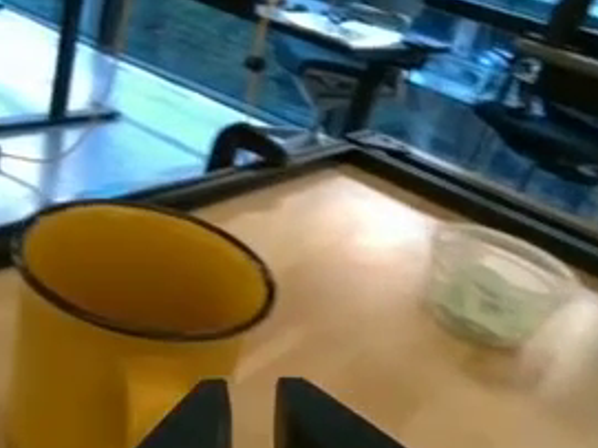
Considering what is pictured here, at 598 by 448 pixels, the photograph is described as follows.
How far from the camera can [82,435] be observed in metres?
0.27

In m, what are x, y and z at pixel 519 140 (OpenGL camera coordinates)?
(0.795, 0.302, -2.866)

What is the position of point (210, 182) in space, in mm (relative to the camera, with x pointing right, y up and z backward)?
(-79, 36, -631)

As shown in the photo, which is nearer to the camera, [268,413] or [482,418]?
[268,413]

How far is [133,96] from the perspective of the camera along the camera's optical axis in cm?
343.1

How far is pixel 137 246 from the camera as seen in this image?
33.1 centimetres

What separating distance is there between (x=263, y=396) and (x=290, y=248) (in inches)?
8.31

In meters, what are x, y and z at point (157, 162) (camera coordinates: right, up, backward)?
(-0.561, 0.243, -2.799)

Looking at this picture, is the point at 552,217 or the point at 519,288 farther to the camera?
the point at 552,217

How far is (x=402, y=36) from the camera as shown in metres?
2.27

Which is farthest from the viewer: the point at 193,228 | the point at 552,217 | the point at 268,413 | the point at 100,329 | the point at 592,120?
the point at 592,120

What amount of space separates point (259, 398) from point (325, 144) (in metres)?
0.47

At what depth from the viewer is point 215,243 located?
33.3 cm

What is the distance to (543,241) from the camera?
77.0cm

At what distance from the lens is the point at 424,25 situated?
3.29 metres

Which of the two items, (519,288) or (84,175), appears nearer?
(519,288)

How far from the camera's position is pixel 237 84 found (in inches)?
139.60

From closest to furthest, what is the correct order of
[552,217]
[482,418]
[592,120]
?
1. [482,418]
2. [552,217]
3. [592,120]

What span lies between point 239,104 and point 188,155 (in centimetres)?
70.8

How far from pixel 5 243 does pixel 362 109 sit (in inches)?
76.79

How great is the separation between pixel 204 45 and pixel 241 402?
10.980ft

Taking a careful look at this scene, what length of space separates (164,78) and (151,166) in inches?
42.91

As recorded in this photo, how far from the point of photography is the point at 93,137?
2.82 m
